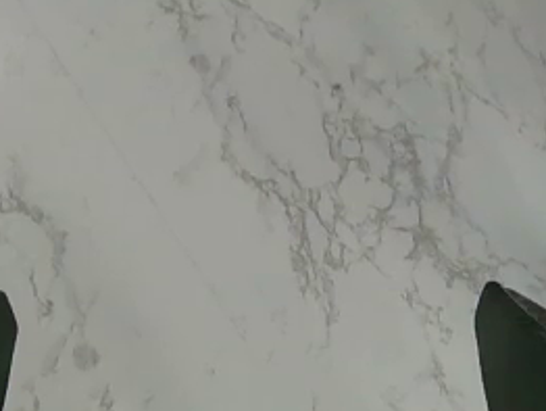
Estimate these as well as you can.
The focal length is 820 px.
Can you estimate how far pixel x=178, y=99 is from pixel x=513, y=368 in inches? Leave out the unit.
14.5
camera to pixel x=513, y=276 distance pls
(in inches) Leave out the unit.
21.8
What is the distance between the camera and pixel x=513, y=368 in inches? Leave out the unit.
5.2
